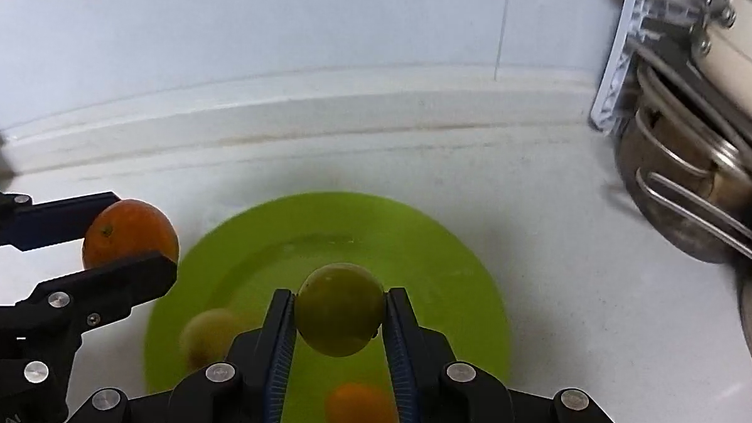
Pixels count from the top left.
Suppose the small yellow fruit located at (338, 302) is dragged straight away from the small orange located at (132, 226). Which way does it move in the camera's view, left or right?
right
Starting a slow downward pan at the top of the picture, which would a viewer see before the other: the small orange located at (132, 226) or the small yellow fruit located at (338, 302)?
the small orange
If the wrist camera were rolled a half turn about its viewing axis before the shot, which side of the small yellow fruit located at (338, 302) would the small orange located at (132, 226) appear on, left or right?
right
